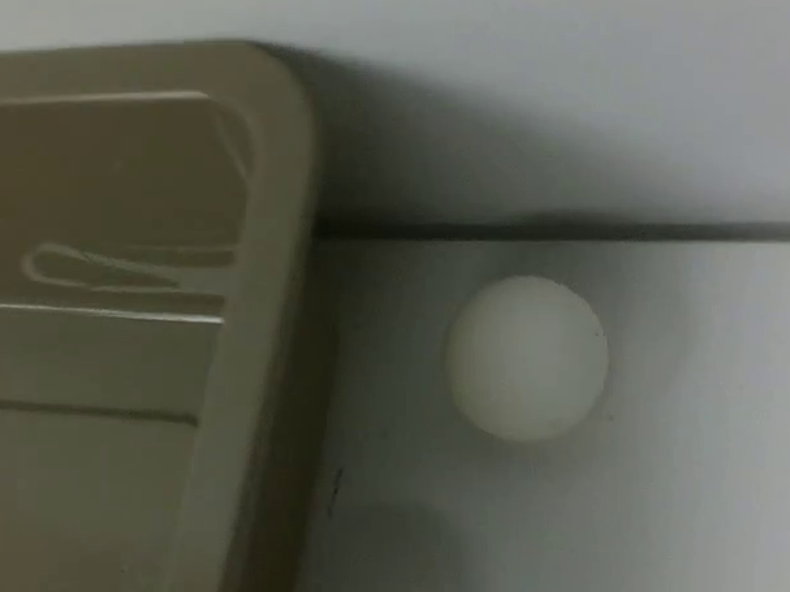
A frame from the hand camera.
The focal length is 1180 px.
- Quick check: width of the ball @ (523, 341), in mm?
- around 38 millimetres
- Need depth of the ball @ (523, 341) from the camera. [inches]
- around 10.7 inches
